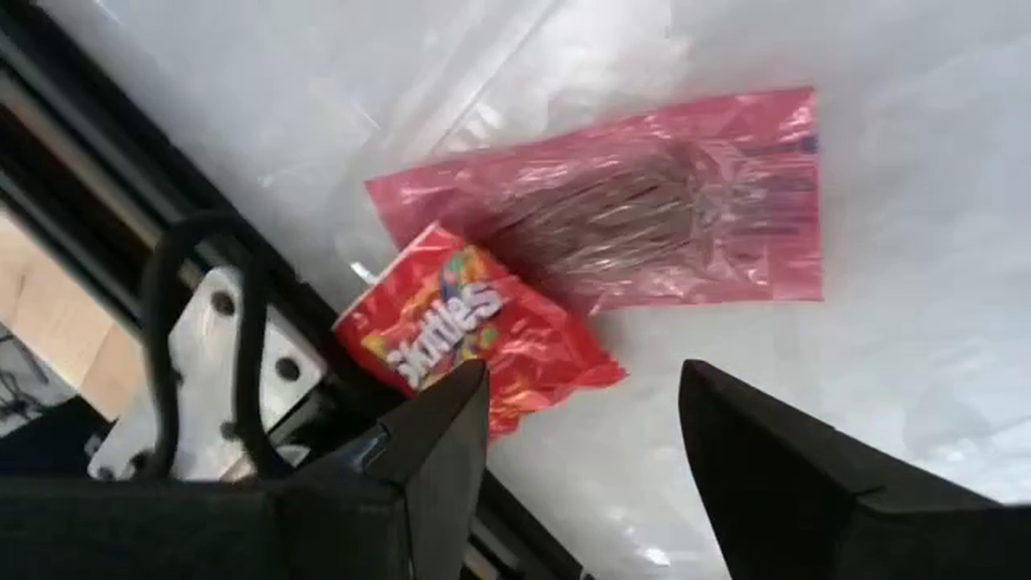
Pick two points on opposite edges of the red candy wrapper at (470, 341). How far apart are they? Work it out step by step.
Actual size ≈ 6.4 cm
Edge pixels: (381, 277), (554, 403)
Apparent size = √((554 − 381)² + (403 − 277)²) = 214 px
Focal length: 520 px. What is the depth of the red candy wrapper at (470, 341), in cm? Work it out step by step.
Depth = focal length × actual size / apparent size = 520 × 6.4 / 214 = 15.6 cm
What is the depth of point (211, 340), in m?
0.180
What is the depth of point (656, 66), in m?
0.118
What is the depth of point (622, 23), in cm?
11.7
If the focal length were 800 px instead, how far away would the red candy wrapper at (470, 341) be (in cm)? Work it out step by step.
Depth = focal length × actual size / apparent size = 800 × 6.4 / 214 = 23.9 cm
